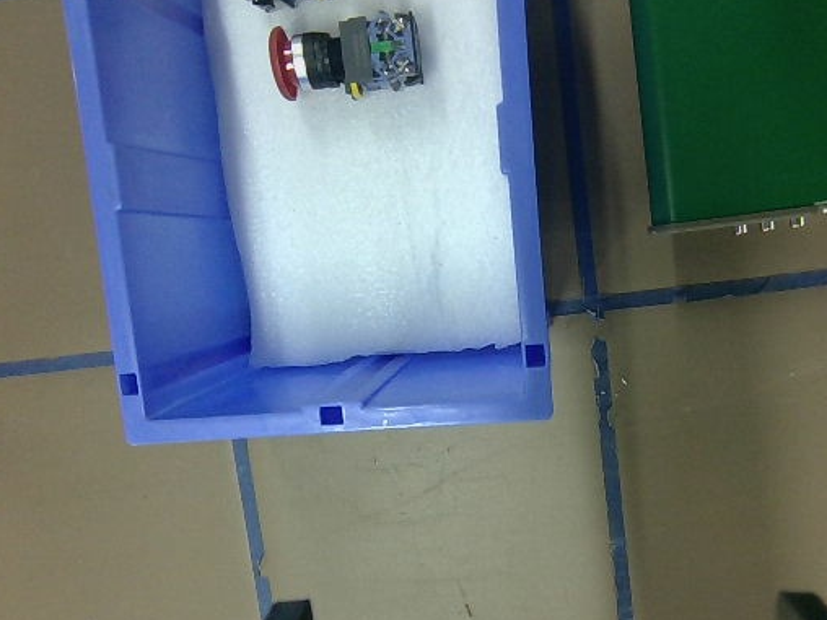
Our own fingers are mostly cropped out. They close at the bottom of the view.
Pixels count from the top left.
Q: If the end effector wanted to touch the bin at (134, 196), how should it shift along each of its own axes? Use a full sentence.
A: In the end effector's own frame, reaching the bin at (134, 196) takes a move of 18 centimeters to the left, 10 centimeters up and 21 centimeters forward.
